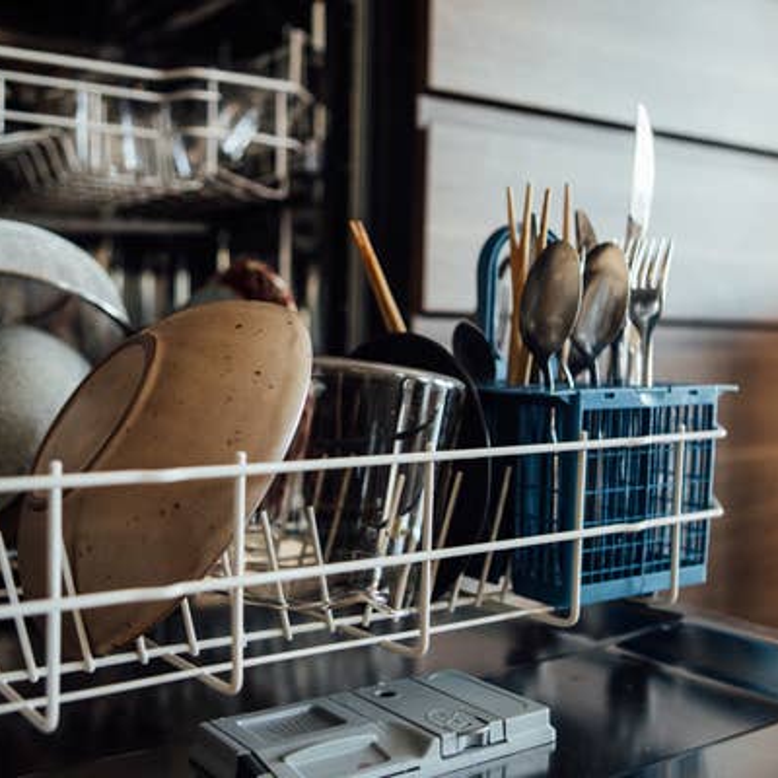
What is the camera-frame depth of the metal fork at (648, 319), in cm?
65.7
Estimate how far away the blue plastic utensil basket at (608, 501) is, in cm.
57.0
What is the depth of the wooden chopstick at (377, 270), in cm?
69.9
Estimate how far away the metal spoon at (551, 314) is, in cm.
55.6
